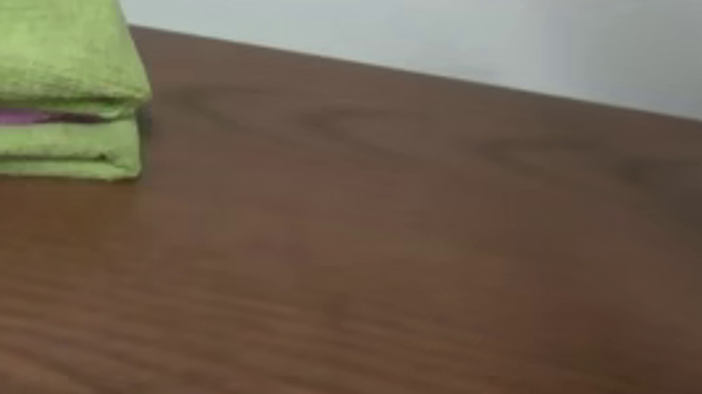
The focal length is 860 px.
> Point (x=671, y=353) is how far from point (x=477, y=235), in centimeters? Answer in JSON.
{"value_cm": 10.9}
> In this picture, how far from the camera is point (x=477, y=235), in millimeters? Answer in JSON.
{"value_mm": 471}
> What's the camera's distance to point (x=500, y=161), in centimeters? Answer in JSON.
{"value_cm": 55.0}
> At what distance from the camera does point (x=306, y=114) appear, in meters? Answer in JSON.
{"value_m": 0.545}
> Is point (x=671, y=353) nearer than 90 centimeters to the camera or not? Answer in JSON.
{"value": true}
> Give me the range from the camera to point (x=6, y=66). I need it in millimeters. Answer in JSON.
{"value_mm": 388}
